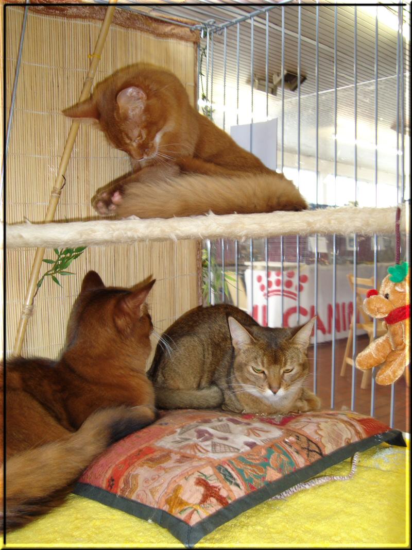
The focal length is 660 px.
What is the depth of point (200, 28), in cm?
121.0
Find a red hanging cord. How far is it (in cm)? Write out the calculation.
Pixel: (397, 236)
Edge pixels: (397, 263), (398, 206)
Apparent size = sqrt((398 - 397)^2 + (263 - 206)^2) = 57 px
True size: about 6.0 cm
Distance = focal length * true size / apparent size = 660 * 6.0 / 57 = 69.5 cm
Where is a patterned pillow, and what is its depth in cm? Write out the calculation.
Pixel: (222, 464)
Edge pixels: (74, 492), (398, 431)
Apparent size = sqrt((398 - 74)^2 + (492 - 431)^2) = 330 px
True size: about 41.9 cm
Distance = focal length * true size / apparent size = 660 * 41.9 / 330 = 83.8 cm
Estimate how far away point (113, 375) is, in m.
0.915
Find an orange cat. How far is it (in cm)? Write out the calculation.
Pixel: (175, 152)
Edge pixels: (89, 98), (302, 208)
Apparent size = sqrt((302 - 89)^2 + (208 - 98)^2) = 240 px
True size: about 33.9 cm
Distance = focal length * true size / apparent size = 660 * 33.9 / 240 = 93.2 cm
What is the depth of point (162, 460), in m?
0.830
